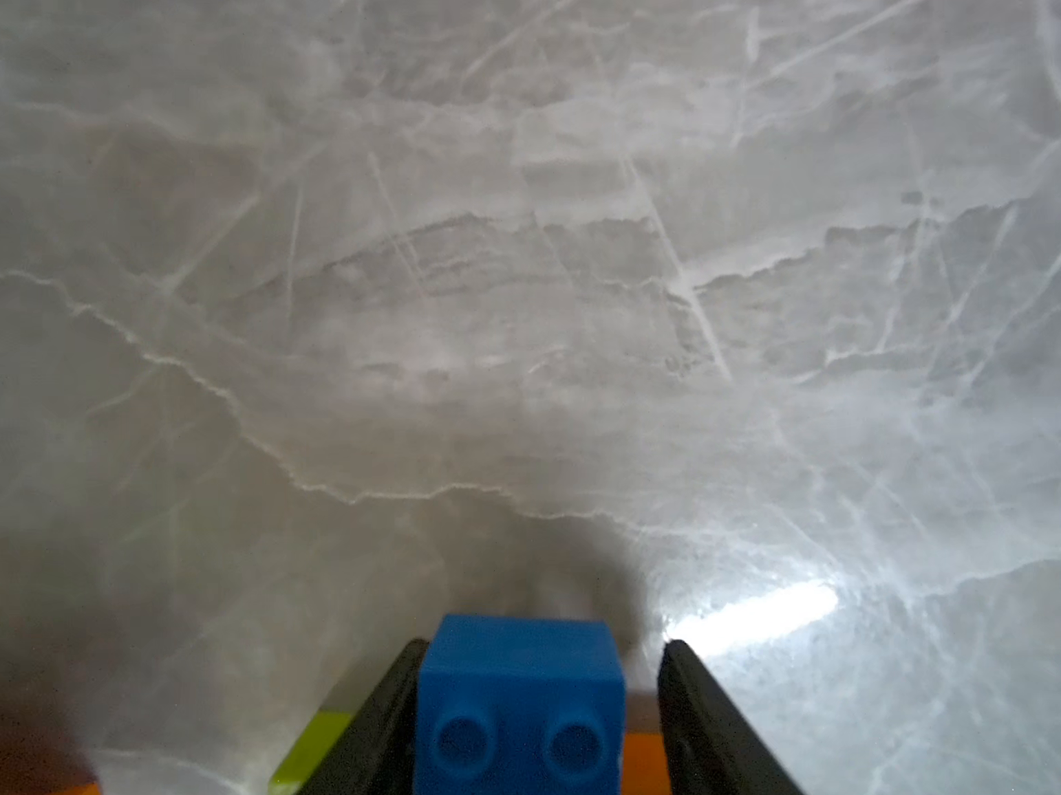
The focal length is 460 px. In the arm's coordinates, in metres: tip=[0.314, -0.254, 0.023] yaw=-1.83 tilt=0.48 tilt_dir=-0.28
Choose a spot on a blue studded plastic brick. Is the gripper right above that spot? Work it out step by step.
Blue studded plastic brick: pixel (521, 686)
Spot straight below the gripper: (546, 669)
Gap right in the image ≈ -0.004 m
Gap up in the image ≈ 0.010 m, ignoring height (the point only appears below the landing spot because of the viewpoint)
Image right, in the arm's axes = (cos(yaw), sin(yaw)) = (cos(-1.83), sin(-1.83)) = (-0.256, -0.967)
Image up, in the arm's axes = (-sin(yaw), cos(yaw)) = (0.967, -0.256)
Move = gap right · image right + gap up · image up = -0.004 · (-0.256, -0.967) + 0.010 · (0.967, -0.256) = (0.011, 0.001) m
New position = tip + move = (0.314, -0.254) + (0.011, 0.001) = (0.325, -0.253) m
Distance to move = √(0.011² + 0.001²) = 0.011 m
Lined up (within 0.02 m)? 0.011 < 0.02, so yes
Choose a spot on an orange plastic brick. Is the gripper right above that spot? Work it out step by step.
Orange plastic brick: pixel (642, 772)
Spot straight below the gripper: (546, 669)
Gap right in the image ≈ 0.021 m
Gap up in the image ≈ -0.023 m
Image right, in the arm's axes = (cos(yaw), sin(yaw)) = (cos(-1.83), sin(-1.83)) = (-0.256, -0.967)
Image up, in the arm's axes = (-sin(yaw), cos(yaw)) = (0.967, -0.256)
Move = gap right · image right + gap up · image up = 0.021 · (-0.256, -0.967) + (-0.023) · (0.967, -0.256) = (-0.028, -0.014) m
New position = tip + move = (0.314, -0.254) + (-0.028, -0.014) = (0.286, -0.268) m
Distance to move = √((-0.028)² + (-0.014)²) = 0.031 m
Lined up (within 0.02 m)? 0.031 ≥ 0.02, so no
